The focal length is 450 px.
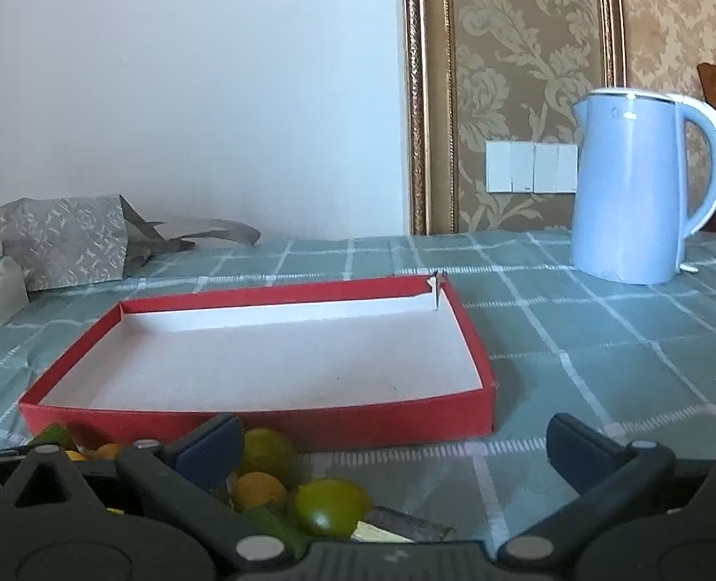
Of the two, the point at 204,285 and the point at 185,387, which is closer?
the point at 185,387

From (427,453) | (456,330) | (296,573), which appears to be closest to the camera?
(296,573)

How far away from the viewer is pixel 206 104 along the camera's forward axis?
79.7cm

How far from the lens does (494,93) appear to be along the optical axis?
27.83 inches

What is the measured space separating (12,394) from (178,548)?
0.390 m

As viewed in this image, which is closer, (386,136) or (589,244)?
(589,244)

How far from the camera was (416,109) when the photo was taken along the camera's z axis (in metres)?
0.708

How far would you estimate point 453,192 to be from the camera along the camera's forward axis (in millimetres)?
759

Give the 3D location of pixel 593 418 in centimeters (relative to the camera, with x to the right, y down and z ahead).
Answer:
(15.1, 8.3, 26.2)

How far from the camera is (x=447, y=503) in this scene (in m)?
0.213

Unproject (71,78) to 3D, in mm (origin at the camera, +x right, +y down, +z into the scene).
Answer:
(-616, -451, 761)

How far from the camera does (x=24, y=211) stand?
545 mm

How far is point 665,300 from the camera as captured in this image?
0.426m

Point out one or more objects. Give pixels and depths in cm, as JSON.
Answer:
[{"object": "green citrus fruit", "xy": [331, 505], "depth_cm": 18.3}, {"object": "blue kettle", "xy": [636, 185], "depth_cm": 45.8}]

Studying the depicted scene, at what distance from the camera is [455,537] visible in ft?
0.624

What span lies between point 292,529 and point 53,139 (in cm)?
99.2

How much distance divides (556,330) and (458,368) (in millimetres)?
125

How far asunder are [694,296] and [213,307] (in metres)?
0.527
